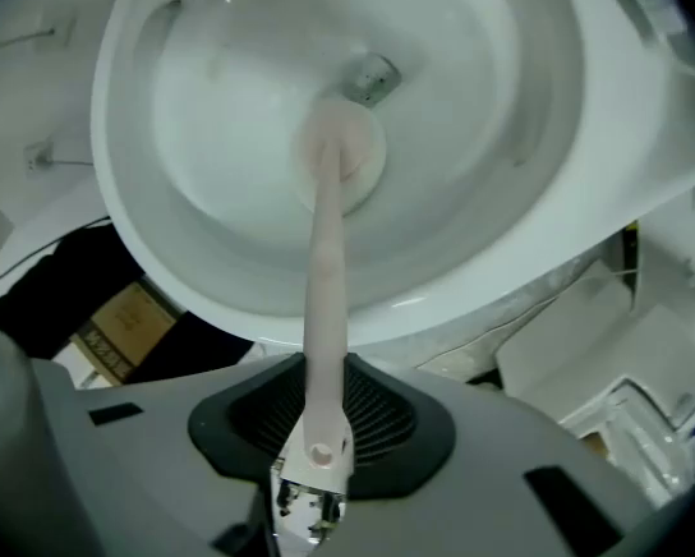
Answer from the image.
### Which sits closer to the camera, the toilet brush at (326, 257) or the spot at (240, 225), in this frame?
The toilet brush at (326, 257).

### Camera distance of the spot at (328, 304)? (Unit: cm) Round it.
11 cm.

### How far does the camera sit from the spot at (161, 155)? (Unit: cm) Round it.
13 cm.

### Judging from the image, how far is the toilet brush at (326, 257) from the spot at (199, 190)? (Unit: cm) Round it.
17 cm.

### How far is the spot at (221, 96) from where the picture was taken? (Unit: cm) Round it.
13 cm.

### how far away is the spot at (242, 127) from the camera in this shot
(Unit: cm) Round it.
16 cm.

